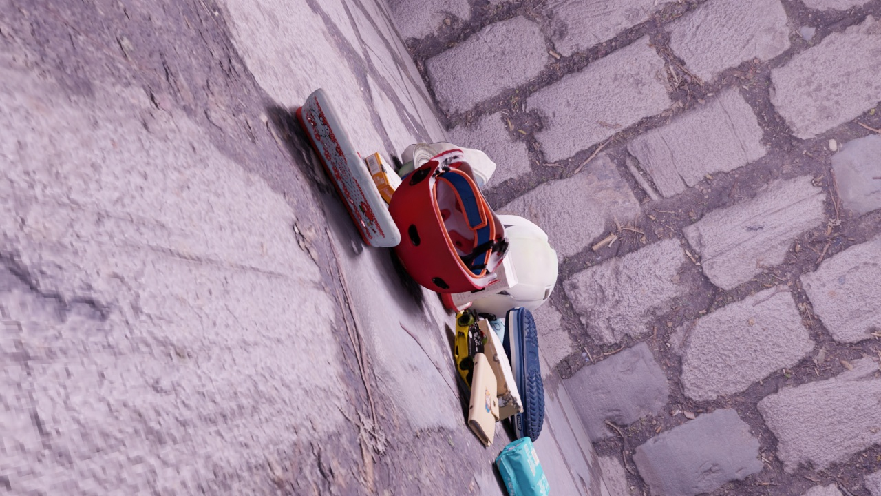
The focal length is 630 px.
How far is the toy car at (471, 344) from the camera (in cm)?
102.6
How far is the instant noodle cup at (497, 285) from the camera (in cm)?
114.3
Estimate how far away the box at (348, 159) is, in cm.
78.7
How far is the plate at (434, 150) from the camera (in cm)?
137.1
